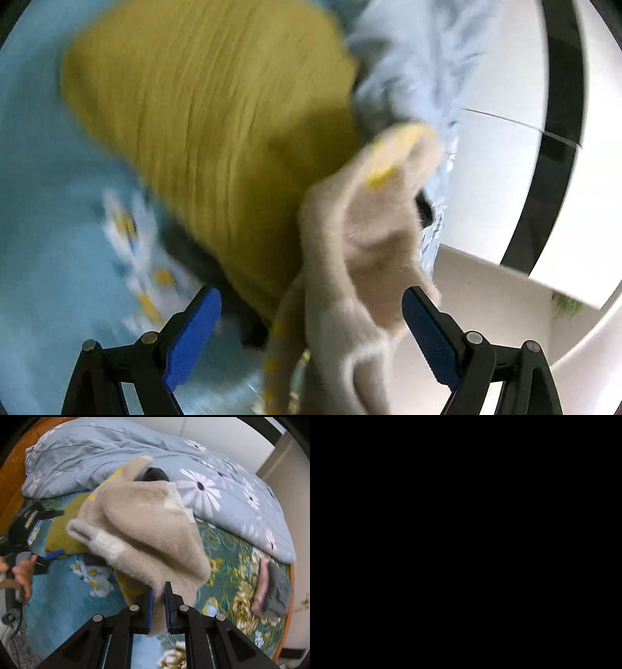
Question: Which one's nearer, the bed sheet at [63, 591] or the fluffy beige garment at [147, 533]?
Answer: fluffy beige garment

Question: Tell me the distance between the camera and the surface at [64, 498]. In m, please. No need to be exact. Number only.
Answer: 0.41

Question: Is the surface at [210, 482] more than 1 m from where the picture was taken? Return a boolean.
Answer: false

Question: Tell me the distance between the camera and the light blue flowered duvet at [213, 481]. In m, please. No need to be exact. Number only.
Answer: 0.41

Question: Where along the depth axis is the surface at [248, 551], counting from the camera (m)? No need to be exact. Number only.
Answer: 0.41

Question: How far does the camera sit from the surface at [226, 495] (m)? No need to be exact. Number only.
Answer: 0.41

Question: What's the distance from my viewpoint to the surface at [218, 548] (m)? No need to be exact. Number only.
Answer: 0.39

